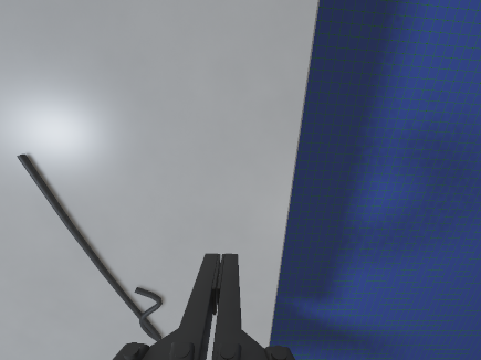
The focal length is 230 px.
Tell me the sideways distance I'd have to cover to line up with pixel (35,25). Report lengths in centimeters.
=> left: 14.9 cm
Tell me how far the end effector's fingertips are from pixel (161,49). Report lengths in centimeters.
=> ~18.0 cm
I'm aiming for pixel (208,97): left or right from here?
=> left
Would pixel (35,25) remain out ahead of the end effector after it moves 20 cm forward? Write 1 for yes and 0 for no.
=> 0
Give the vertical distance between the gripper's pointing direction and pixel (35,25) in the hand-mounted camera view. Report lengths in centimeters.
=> up: 14.4 cm
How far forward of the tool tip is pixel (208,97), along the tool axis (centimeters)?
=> ~11.4 cm
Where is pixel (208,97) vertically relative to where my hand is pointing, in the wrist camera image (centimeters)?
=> up: 9.5 cm
